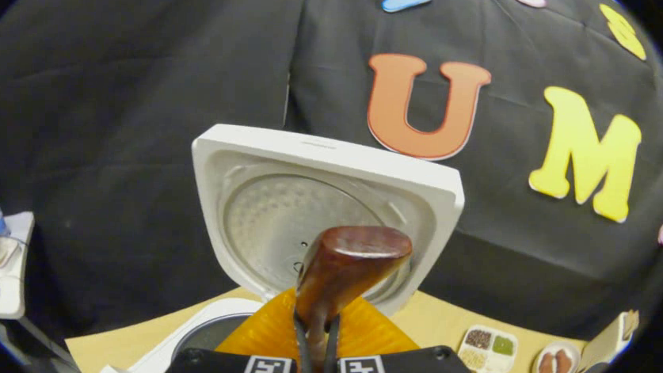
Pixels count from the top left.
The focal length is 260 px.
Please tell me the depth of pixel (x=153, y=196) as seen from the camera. The camera is 74.8 cm from pixel (x=153, y=196).
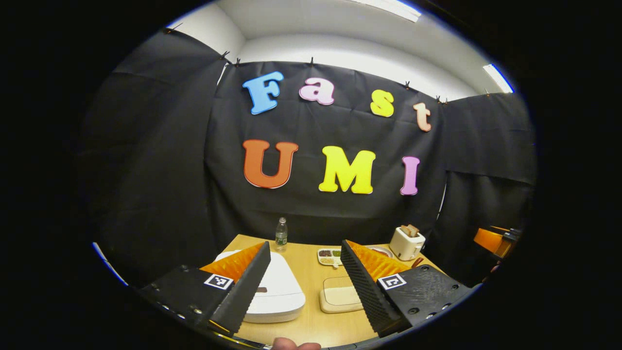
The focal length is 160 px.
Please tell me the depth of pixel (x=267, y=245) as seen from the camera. The camera is 13.6 cm from pixel (x=267, y=245).
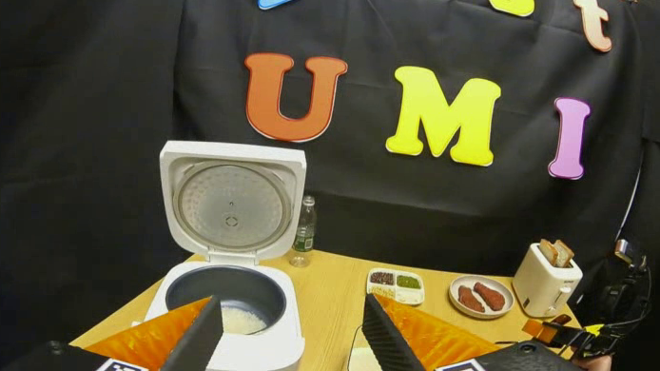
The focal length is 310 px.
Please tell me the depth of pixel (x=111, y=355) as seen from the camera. The camera is 7.1 cm from pixel (x=111, y=355).
